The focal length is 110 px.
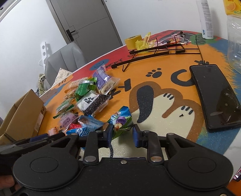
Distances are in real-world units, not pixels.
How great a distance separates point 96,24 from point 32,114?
184.1 cm

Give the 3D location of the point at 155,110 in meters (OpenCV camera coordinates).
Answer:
(0.053, 0.019, 0.183)

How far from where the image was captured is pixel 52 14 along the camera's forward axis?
1153 millimetres

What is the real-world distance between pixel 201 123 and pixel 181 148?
0.102m

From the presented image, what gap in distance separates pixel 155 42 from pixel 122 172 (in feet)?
1.435

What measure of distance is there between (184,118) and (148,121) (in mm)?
57

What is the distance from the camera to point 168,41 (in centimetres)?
37.6

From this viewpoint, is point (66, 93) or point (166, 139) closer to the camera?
point (166, 139)

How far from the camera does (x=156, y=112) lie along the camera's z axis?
0.180 meters

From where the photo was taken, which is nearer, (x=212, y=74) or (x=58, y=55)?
(x=212, y=74)

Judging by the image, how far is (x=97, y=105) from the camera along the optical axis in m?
0.214

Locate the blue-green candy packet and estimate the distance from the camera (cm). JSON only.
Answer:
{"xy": [121, 123], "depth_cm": 13.3}

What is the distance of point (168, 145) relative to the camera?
8.0 centimetres

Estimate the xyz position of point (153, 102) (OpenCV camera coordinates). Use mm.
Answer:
(53, 6, 197)

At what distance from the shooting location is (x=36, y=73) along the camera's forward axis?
5.026 feet

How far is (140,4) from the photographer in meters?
0.741

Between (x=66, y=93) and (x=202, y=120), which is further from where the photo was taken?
(x=66, y=93)

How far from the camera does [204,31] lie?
32.2 cm
